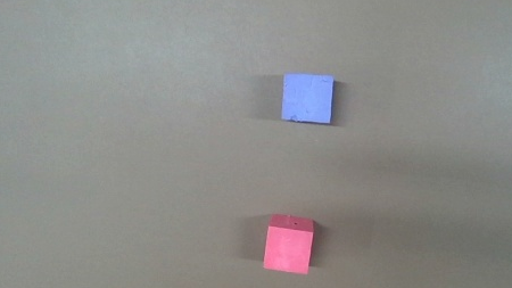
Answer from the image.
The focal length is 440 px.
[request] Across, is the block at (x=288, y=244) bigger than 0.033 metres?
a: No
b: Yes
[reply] b
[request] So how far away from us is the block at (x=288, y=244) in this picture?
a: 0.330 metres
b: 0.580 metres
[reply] b
